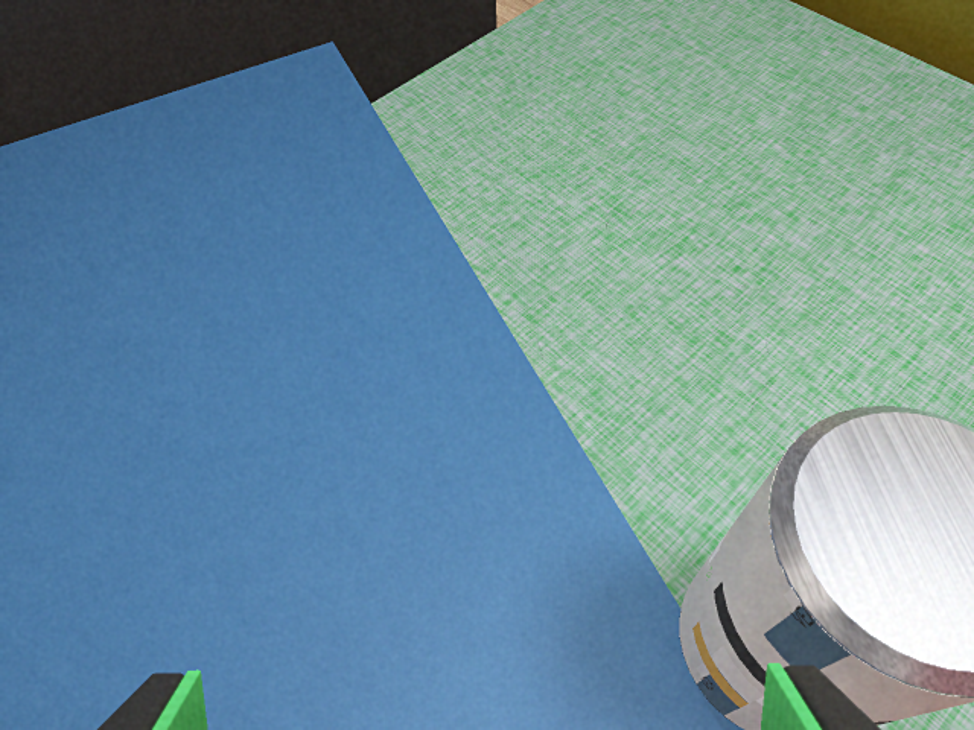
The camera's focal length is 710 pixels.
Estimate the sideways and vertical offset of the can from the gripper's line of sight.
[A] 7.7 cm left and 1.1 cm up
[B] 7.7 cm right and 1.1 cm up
[B]
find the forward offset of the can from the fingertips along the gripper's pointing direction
2.5 cm
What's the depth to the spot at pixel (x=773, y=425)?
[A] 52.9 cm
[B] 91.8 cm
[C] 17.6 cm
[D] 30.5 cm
[D]
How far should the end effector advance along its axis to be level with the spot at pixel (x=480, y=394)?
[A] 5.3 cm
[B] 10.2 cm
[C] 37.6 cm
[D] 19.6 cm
[D]
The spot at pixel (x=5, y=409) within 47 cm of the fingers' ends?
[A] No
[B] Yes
[B]
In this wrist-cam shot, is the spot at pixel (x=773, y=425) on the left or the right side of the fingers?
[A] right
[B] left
[A]
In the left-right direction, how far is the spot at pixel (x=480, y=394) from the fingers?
0.1 cm left
